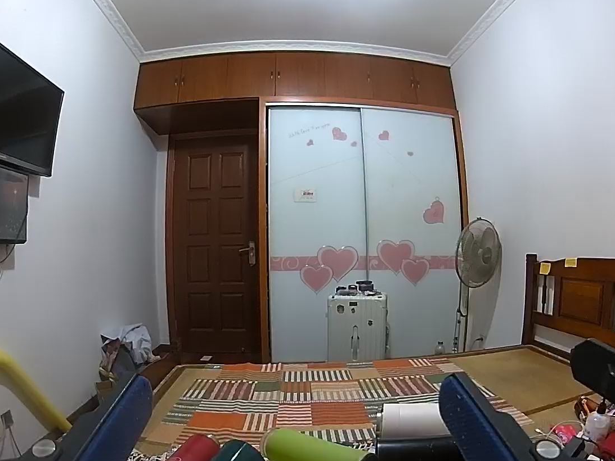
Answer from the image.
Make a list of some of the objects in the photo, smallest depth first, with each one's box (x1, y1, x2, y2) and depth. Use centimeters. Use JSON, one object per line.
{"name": "standing electric fan", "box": [452, 218, 501, 352], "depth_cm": 189.4}
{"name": "white suitcase", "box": [327, 293, 387, 362], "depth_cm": 204.3}
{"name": "brown wooden door", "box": [134, 60, 181, 109], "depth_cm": 225.6}
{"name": "brown wooden door", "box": [178, 55, 228, 102], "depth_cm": 227.1}
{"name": "brown wooden door", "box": [226, 52, 276, 98], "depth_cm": 228.5}
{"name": "brown wooden door", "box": [275, 52, 324, 96], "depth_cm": 230.0}
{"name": "brown wooden door", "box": [324, 53, 373, 99], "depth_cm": 231.5}
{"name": "brown wooden door", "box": [371, 57, 417, 103], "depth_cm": 233.3}
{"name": "brown wooden door", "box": [413, 62, 455, 109], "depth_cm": 234.9}
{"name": "brown wooden door", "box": [170, 137, 261, 360], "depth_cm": 298.8}

